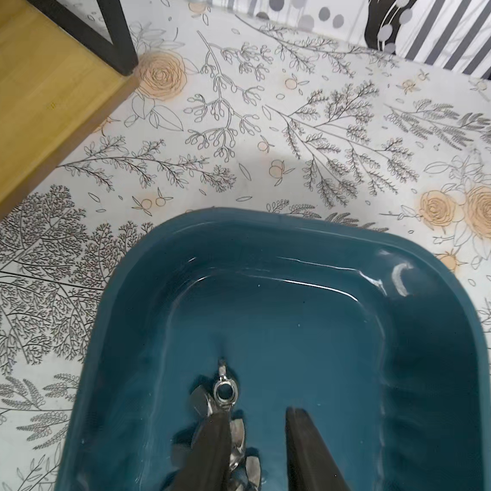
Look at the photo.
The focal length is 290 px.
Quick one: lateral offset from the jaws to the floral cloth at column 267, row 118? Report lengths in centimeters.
To line the gripper up with the floral cloth at column 267, row 118, it needs to move 1.1 cm right.

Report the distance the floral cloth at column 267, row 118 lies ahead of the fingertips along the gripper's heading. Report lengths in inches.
Looking down the gripper's axis, the fingertips are behind the floral cloth at column 267, row 118 by 6.4 in.

